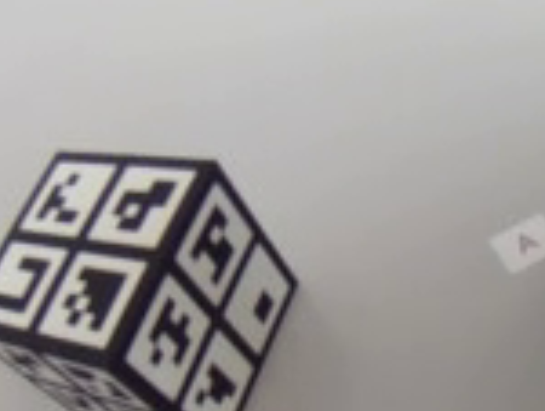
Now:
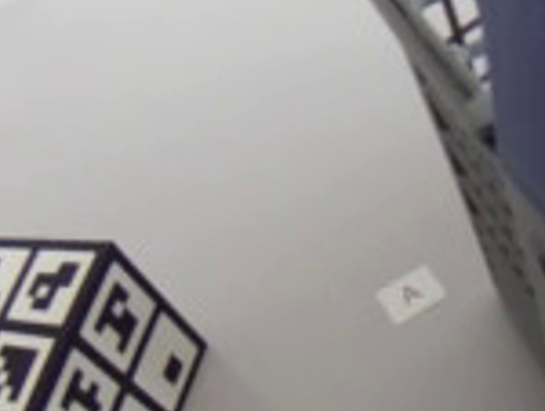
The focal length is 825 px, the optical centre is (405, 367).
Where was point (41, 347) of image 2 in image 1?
[130, 271]
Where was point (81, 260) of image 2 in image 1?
[179, 178]
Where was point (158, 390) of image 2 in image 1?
[247, 328]
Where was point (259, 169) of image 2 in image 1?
[357, 102]
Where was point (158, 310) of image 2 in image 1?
[254, 241]
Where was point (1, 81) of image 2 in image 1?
[68, 3]
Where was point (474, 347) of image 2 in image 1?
out of view
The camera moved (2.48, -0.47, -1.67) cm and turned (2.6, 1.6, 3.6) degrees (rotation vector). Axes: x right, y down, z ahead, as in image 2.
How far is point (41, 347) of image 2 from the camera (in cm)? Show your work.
Same point in image 1: (130, 271)
Lens distortion: too large to triangulate
Estimated depth ≈ 20.7 cm
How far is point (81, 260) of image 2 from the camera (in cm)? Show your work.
Same point in image 1: (179, 178)
Lens distortion: too large to triangulate
Estimated depth ≈ 21.8 cm
